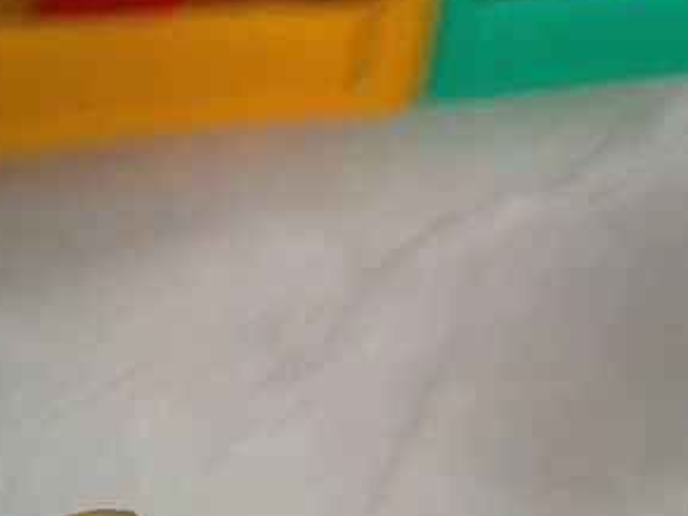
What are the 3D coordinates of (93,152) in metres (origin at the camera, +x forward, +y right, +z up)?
(0.246, -0.062, 0.027)

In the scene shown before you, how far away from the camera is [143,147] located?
0.249 m

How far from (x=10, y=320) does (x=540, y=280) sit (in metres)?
0.142

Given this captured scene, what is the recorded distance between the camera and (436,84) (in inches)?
9.34

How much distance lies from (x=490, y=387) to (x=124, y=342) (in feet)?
0.322

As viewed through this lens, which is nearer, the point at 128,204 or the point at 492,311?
the point at 128,204

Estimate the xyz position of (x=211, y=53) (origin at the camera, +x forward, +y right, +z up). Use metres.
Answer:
(0.215, -0.029, 0.046)

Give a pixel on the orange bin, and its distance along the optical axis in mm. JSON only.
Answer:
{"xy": [91, 79], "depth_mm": 208}

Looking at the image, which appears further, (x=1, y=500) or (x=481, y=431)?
(x=481, y=431)

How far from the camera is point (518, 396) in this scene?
262 mm

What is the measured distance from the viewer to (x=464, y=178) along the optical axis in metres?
0.273

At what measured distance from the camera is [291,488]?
0.239m

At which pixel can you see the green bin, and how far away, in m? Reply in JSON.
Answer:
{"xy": [613, 41], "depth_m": 0.254}

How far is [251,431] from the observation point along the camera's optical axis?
240 millimetres

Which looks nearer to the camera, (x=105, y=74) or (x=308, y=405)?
(x=105, y=74)

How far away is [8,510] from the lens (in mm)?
222

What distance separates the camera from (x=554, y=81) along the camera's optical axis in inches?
9.90

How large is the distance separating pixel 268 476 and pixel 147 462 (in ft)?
0.095

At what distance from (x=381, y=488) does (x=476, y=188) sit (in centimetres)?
9.0
